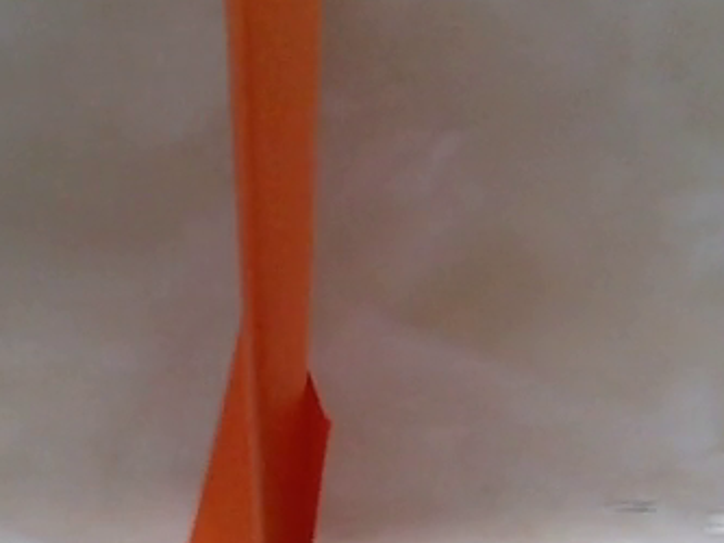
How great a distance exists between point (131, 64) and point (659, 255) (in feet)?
0.322

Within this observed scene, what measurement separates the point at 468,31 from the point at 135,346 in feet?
0.264

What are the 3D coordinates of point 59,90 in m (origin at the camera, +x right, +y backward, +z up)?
(-0.055, -0.157, 0.033)

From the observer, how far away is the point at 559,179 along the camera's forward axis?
0.499ft

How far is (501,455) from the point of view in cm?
15.1

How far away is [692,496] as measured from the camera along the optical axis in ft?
0.491

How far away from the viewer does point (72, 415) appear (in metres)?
0.155

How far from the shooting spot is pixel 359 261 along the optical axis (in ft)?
0.503

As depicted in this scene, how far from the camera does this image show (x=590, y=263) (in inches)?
5.96

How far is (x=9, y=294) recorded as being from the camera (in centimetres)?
15.6

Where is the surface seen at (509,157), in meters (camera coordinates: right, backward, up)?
(0.025, -0.153, 0.019)

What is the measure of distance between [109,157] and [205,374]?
4.3cm

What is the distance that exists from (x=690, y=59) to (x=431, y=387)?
6.9 cm

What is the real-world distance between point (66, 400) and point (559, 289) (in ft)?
0.301

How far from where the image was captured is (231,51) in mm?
153

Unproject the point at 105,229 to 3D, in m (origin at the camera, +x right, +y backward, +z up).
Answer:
(-0.047, -0.156, 0.008)

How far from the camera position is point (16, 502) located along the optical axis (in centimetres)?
15.5

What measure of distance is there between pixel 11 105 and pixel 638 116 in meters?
0.111
